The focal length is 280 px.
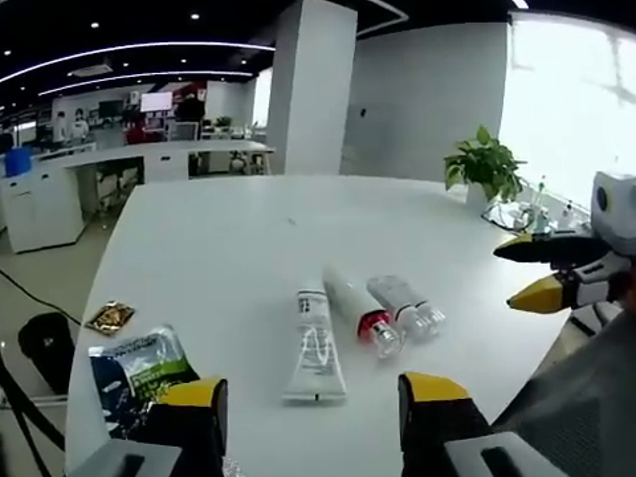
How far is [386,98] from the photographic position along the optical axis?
311.9cm

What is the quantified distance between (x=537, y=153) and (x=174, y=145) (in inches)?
137.72

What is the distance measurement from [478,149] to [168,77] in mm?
5994

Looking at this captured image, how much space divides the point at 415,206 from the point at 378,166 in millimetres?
2539

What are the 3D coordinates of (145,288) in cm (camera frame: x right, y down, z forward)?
(-26.5, 7.4, 36.7)

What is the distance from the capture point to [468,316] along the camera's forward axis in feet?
1.283

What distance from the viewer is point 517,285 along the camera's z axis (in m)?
0.500

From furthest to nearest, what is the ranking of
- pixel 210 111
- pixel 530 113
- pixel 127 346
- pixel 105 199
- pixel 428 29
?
pixel 210 111, pixel 105 199, pixel 428 29, pixel 530 113, pixel 127 346

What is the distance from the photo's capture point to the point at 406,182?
1461 mm

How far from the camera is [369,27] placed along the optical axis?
9.493 feet

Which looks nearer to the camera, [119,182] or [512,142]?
[512,142]

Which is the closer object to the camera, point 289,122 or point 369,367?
point 369,367

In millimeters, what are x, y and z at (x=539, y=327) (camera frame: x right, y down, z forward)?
(395, 151, 361)

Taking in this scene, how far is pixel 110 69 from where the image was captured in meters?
3.677

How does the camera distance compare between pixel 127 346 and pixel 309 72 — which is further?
pixel 309 72

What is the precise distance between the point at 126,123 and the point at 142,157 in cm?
273.2

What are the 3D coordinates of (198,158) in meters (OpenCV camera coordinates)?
(-1.891, -1.292, 4.038)

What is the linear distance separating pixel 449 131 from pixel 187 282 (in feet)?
9.513

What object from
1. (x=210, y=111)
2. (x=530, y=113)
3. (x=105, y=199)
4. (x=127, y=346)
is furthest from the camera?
(x=210, y=111)

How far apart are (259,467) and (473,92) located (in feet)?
10.113

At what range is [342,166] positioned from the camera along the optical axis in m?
3.843

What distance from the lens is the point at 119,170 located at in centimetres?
279.7

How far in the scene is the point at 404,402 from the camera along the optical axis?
8.8cm
